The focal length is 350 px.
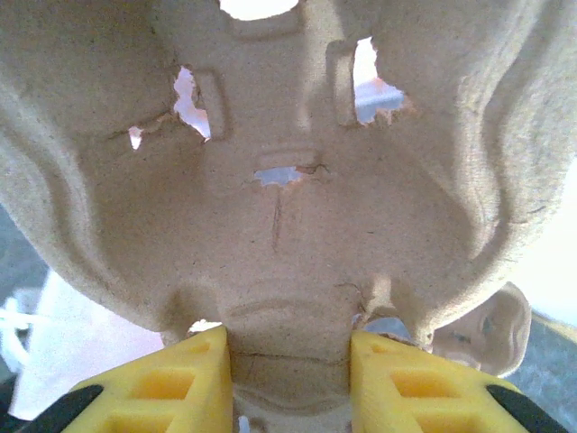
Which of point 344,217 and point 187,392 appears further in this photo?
point 344,217

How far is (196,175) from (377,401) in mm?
69

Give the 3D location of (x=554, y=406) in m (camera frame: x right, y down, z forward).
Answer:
(0.280, 0.206, 0.374)

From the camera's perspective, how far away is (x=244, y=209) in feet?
0.313

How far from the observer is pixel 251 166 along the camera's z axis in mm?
93

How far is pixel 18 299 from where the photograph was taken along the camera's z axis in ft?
1.149

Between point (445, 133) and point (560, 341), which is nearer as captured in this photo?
point (445, 133)

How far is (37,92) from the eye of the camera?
62mm

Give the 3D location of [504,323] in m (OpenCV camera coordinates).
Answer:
(0.225, 0.116, 0.371)

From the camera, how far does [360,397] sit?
7.4cm

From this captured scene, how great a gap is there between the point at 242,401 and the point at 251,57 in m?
0.084

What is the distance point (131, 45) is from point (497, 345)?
42.9cm

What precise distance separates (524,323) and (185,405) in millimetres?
396

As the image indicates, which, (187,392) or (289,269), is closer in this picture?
(187,392)

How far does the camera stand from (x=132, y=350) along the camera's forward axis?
0.346 metres

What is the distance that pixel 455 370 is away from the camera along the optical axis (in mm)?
68

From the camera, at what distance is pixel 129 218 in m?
0.084

